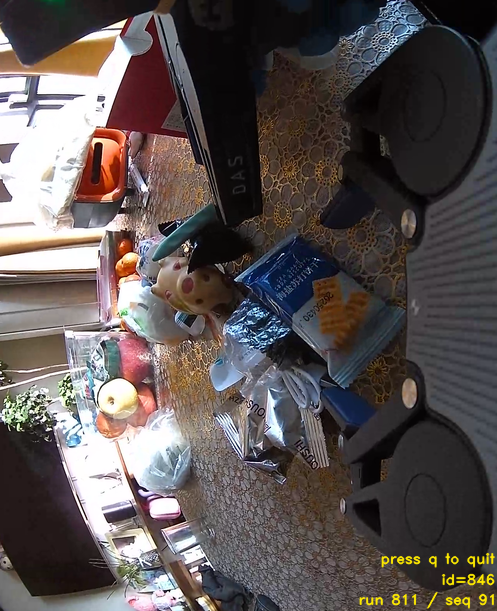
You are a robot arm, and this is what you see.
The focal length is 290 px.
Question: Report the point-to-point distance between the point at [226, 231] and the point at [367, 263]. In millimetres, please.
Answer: 122 millimeters

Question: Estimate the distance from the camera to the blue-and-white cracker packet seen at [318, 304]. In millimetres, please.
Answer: 145 millimeters

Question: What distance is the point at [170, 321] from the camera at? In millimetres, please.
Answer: 310 millimeters

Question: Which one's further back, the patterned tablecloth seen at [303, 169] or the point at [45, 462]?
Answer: the point at [45, 462]

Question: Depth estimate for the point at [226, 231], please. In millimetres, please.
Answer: 231 millimeters

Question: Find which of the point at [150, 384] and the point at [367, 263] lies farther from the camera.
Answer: the point at [150, 384]

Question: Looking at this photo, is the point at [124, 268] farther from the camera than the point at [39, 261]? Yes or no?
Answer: no

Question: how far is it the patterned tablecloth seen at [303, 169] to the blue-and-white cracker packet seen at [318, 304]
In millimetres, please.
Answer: 98 millimeters

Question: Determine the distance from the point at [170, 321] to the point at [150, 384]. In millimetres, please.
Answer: 233 millimeters

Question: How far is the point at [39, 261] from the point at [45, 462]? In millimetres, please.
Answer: 1157 millimeters

